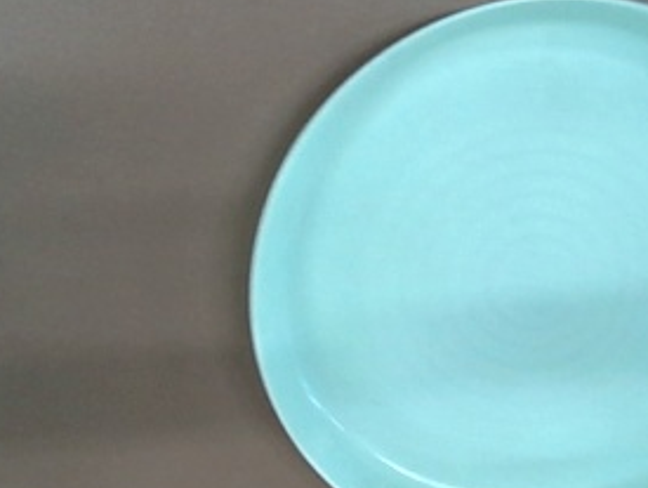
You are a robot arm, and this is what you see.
**Camera distance of pixel column 540, row 38 (cm)? No need to be exact. Answer in a sentence.**
Pixel column 540, row 38 lies at roughly 28 centimeters from the camera.

**Can you tell how far pixel column 422, row 74 is from the camera (cm)? No need to be exact. Answer in a sentence.**
The camera depth at pixel column 422, row 74 is 28 centimeters.

**Checking: how far is pixel column 507, row 116 from my camera right now (cm)? No need to be exact. Answer in a sentence.**
Relative to the camera, pixel column 507, row 116 sits at a depth of 29 centimeters.

**quick q: pixel column 43, row 133 under 20 centimeters from the cam? (yes/no)**
No.

**Need depth of pixel column 319, row 41 from the camera. In cm, please. No need to be exact. Answer in a sentence.**
Seen from the camera, pixel column 319, row 41 lies at a depth of 28 centimeters.

**Pixel column 319, row 41 and pixel column 507, row 116: distance (cm)? No need to be exact. Answer in a sentence.**
The direct distance between pixel column 319, row 41 and pixel column 507, row 116 works out to 6 centimeters.

